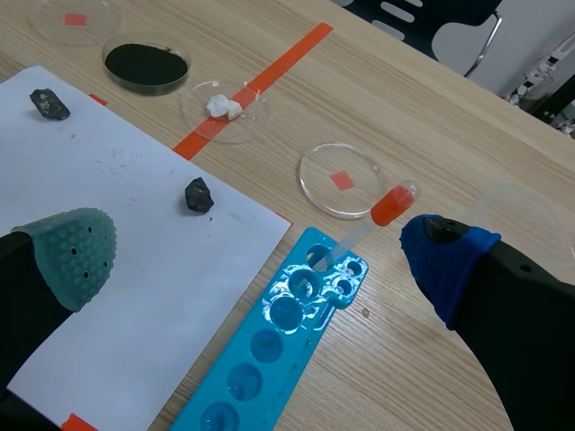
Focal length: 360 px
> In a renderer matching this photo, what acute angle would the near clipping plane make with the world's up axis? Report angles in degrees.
57
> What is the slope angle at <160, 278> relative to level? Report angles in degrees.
0
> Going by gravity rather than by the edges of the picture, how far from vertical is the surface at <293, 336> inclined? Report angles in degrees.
84
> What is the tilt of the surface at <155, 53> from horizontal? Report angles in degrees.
4
